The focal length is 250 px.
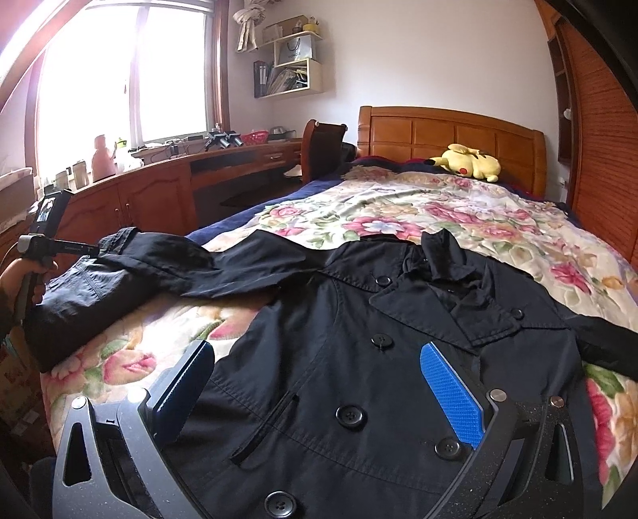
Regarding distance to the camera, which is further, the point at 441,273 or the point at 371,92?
the point at 371,92

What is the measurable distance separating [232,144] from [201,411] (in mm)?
1585

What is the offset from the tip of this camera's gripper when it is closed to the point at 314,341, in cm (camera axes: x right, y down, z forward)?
(-0.5, 4.2, 15.0)

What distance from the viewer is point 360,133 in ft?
5.321

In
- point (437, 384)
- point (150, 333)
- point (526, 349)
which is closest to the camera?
point (437, 384)

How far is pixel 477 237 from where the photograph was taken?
0.564m

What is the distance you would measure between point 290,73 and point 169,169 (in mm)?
1352

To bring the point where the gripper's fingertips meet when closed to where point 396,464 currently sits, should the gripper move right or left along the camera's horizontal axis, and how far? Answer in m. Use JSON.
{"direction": "right", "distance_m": 0.058}

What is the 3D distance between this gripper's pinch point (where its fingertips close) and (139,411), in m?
0.094

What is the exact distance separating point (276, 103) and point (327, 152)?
1.136 meters

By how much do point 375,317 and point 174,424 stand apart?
256 millimetres

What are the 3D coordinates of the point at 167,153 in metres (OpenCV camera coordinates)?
(-0.886, -0.702, 1.165)

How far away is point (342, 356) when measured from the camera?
257mm

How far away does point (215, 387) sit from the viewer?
0.214 meters

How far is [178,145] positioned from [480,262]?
5.219 ft

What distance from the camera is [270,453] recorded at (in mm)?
162

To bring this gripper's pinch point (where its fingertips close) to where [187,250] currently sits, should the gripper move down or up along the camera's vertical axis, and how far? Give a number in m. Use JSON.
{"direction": "up", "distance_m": 0.077}

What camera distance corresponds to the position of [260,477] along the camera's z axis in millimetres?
140

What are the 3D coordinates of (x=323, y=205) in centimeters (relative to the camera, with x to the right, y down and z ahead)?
(2.2, -22.3, 82.1)

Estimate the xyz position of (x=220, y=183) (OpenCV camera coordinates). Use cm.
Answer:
(-55.4, -50.8, 129.6)

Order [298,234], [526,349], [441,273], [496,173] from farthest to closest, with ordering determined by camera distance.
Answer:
[496,173], [298,234], [441,273], [526,349]

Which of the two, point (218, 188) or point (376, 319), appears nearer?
point (376, 319)

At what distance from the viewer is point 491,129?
1.165 meters

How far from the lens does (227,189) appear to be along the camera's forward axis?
4.487 ft

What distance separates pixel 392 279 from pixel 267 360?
209 millimetres

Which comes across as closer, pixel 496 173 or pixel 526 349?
pixel 526 349

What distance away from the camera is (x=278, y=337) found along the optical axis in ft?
0.917
